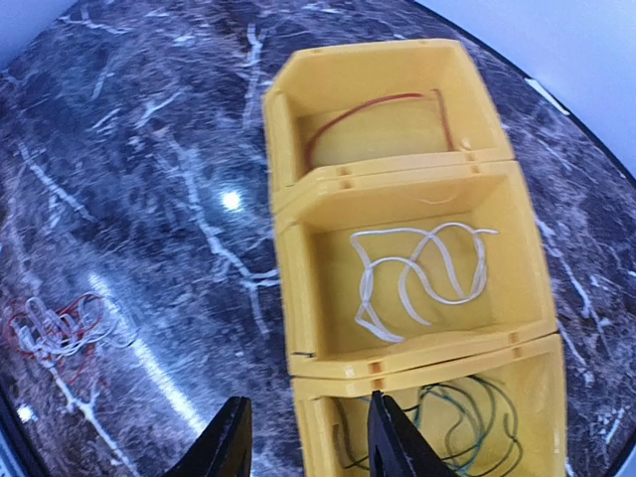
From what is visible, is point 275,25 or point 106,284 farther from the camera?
point 275,25

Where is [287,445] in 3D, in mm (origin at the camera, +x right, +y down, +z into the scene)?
(-17, 167, 241)

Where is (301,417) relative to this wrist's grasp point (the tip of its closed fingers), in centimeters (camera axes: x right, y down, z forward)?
(-0.5, 7.2, 12.1)

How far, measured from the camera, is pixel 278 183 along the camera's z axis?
0.863ft

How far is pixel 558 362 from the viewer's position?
0.166 m

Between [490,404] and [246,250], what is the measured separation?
0.242m

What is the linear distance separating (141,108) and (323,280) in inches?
11.34

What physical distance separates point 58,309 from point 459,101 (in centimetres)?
44.0

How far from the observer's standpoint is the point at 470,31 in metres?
0.353

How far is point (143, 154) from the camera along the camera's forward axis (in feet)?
1.073

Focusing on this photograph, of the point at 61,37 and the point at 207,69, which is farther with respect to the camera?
the point at 61,37

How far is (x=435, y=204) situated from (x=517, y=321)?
0.107m

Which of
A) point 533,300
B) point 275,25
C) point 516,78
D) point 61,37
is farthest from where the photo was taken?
point 61,37

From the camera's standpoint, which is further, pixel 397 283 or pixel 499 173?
pixel 397 283

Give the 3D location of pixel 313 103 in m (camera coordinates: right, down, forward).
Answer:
(0.004, -0.125, 0.298)

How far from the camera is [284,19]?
362 millimetres

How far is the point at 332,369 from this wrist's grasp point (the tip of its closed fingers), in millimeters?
98

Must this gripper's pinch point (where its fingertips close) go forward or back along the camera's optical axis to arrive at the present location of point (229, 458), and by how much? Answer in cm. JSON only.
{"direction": "back", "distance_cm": 2.4}

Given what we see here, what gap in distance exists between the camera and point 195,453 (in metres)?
0.063

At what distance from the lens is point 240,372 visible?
0.855ft

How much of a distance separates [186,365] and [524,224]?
282 mm

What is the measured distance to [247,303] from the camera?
0.903 ft

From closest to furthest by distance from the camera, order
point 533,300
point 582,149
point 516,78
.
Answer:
point 533,300, point 582,149, point 516,78

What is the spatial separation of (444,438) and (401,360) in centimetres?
11.7

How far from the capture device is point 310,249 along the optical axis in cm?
25.2

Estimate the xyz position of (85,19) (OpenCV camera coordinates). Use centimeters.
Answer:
(-40.2, -39.7, 43.4)

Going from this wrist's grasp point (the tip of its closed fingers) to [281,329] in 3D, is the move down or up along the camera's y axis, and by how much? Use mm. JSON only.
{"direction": "down", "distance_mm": 20}
